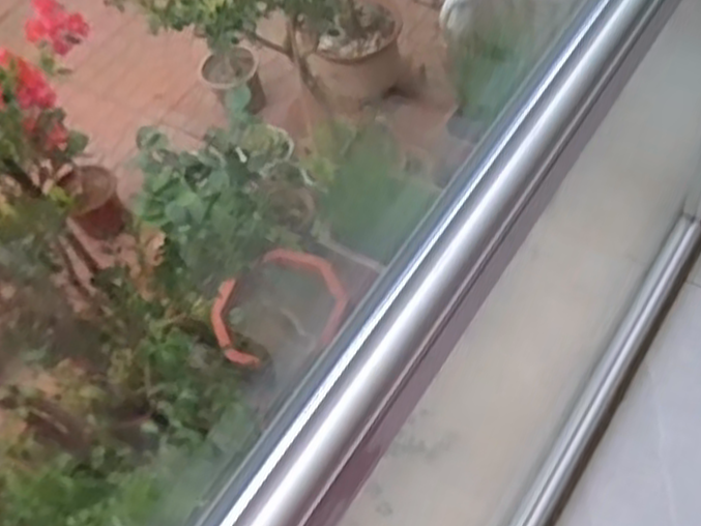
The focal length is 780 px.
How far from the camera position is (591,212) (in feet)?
5.68

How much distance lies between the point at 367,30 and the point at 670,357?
4.363 ft

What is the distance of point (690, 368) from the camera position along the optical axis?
5.112 ft

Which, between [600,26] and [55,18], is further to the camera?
[55,18]

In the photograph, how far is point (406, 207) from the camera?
1.73 meters

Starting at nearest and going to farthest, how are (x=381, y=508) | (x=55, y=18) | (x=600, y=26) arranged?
1. (x=600, y=26)
2. (x=381, y=508)
3. (x=55, y=18)

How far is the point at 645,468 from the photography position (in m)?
1.48

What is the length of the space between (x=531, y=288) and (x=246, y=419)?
77.7 centimetres

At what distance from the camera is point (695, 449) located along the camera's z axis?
149.0 cm

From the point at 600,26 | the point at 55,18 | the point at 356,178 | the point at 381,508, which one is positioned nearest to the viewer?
the point at 600,26

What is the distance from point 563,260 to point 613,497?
1.848ft

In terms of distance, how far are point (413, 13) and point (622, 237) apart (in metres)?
1.35

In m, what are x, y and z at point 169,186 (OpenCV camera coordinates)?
(-0.315, -0.131, 1.540)

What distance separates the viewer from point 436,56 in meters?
2.70

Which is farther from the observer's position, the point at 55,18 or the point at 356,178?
the point at 55,18

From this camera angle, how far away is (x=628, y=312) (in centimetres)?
175.2

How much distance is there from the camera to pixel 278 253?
6.724ft

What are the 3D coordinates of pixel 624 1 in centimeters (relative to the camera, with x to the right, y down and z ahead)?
(23.3, -21.9, 65.5)

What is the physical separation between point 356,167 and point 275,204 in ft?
1.61

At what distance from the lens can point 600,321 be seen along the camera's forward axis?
1757 millimetres

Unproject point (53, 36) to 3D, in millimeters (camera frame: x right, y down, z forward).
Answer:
(-711, -547, 2201)

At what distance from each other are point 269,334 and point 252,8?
28.54 inches
